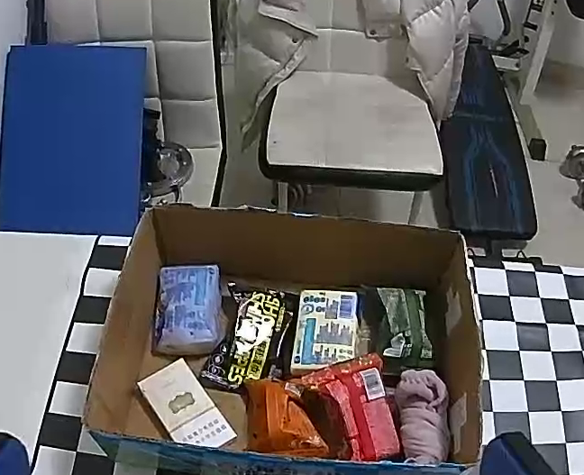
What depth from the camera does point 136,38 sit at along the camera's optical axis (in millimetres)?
1104

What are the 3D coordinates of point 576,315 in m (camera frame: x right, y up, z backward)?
(0.367, -0.094, -0.638)

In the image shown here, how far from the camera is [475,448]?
0.432 m

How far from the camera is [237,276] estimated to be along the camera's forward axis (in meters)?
0.640

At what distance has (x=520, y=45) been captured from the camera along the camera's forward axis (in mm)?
2093

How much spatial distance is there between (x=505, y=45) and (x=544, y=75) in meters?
0.309

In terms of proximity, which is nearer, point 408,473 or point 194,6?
point 408,473

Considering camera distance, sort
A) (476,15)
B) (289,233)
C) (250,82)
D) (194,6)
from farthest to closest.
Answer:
(476,15) > (250,82) > (194,6) > (289,233)

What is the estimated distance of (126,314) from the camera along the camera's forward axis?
52.3 centimetres

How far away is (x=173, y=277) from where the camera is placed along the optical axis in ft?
1.964

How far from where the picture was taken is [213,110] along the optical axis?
1205mm

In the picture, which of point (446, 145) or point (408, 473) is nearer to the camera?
point (408, 473)

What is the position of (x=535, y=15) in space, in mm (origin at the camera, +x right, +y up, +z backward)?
(958, 870, -1885)

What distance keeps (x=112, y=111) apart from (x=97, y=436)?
78.6cm

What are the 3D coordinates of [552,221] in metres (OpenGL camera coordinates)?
(0.886, 0.065, -1.733)

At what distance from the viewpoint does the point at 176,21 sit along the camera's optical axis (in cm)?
107.9

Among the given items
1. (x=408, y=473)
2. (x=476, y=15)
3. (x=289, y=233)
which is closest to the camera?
(x=408, y=473)

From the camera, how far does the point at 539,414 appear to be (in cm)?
55.4

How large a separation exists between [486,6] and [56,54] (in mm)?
1735

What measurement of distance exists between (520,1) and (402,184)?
135.7cm

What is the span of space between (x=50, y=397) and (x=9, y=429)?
6.0cm

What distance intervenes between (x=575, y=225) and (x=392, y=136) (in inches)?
34.22

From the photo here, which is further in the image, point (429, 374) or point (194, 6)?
point (194, 6)
